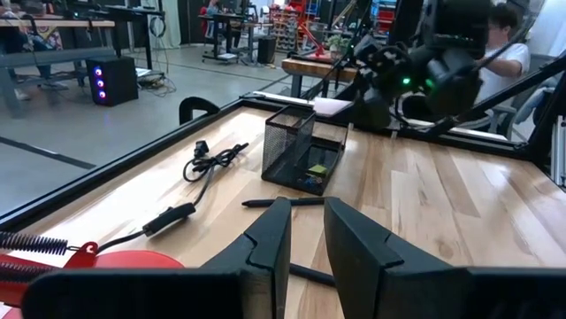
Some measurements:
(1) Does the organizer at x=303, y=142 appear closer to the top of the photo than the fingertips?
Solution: yes
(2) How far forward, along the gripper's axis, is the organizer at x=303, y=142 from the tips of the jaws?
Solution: 37.0 centimeters
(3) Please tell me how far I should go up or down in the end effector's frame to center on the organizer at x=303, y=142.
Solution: 7.7 centimeters down
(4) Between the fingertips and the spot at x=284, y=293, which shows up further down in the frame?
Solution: the spot at x=284, y=293
